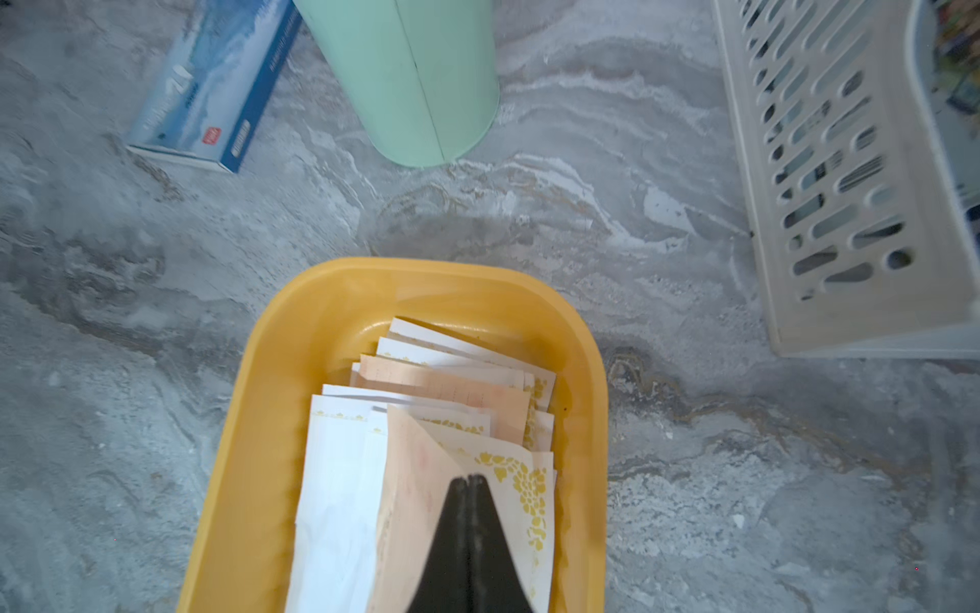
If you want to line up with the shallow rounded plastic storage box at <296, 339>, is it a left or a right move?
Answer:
left
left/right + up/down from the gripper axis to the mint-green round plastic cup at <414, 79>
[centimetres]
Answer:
left: 3 cm and up: 11 cm
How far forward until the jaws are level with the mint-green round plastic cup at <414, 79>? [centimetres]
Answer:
16 cm
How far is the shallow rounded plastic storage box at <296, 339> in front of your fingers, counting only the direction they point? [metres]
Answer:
0.09 m
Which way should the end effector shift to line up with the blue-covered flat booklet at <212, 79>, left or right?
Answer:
left
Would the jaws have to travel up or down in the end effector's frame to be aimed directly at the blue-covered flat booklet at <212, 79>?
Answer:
up
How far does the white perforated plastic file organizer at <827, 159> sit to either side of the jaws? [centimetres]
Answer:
right: 16 cm
